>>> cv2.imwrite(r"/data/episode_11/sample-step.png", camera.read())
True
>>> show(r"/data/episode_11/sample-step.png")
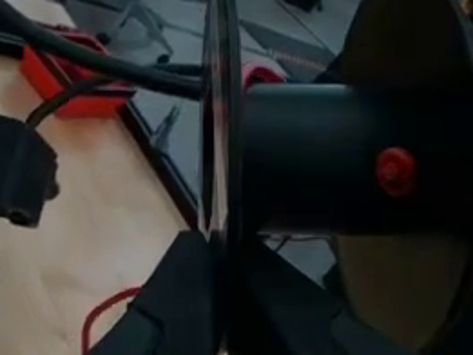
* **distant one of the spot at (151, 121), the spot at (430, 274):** the spot at (151, 121)
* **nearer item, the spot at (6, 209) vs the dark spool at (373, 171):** the dark spool at (373, 171)
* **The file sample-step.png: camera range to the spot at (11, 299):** 17.4in
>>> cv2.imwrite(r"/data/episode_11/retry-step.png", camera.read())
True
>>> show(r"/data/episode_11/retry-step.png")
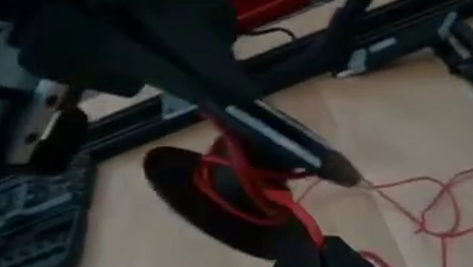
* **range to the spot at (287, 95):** 22.5in
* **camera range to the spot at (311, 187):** 17.2in
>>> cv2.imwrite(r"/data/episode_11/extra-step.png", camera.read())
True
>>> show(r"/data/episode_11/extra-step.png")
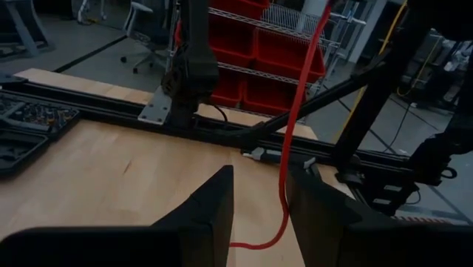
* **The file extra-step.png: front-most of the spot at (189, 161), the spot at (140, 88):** the spot at (189, 161)
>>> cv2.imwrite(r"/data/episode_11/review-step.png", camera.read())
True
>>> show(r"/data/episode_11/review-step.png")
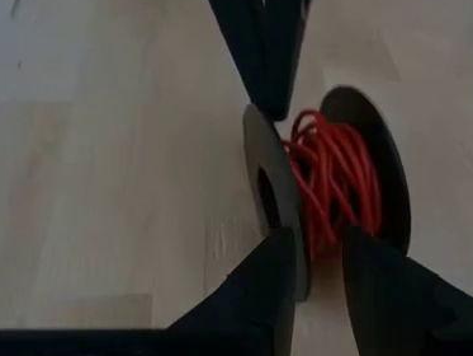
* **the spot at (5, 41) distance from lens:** 9.3in
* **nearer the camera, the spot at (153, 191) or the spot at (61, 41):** the spot at (153, 191)
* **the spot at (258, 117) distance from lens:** 5.6in
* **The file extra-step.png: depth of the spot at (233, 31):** 71.5in
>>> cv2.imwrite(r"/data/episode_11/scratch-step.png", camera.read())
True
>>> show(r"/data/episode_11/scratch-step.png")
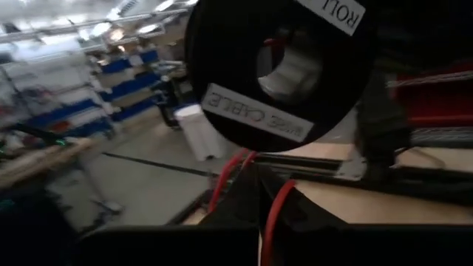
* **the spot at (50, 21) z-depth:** 172.0in
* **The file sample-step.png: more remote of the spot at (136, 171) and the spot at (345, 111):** the spot at (136, 171)
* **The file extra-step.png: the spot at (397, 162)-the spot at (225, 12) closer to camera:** the spot at (397, 162)
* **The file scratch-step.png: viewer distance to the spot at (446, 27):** 4.1in
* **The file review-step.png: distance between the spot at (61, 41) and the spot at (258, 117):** 5.9in
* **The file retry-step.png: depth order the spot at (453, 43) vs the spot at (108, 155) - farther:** the spot at (108, 155)
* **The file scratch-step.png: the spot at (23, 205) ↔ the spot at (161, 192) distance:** 41.2in
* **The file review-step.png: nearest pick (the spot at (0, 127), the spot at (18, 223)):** the spot at (18, 223)
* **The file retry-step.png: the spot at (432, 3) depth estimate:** 23.0in
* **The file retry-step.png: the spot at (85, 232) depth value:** 20.3in
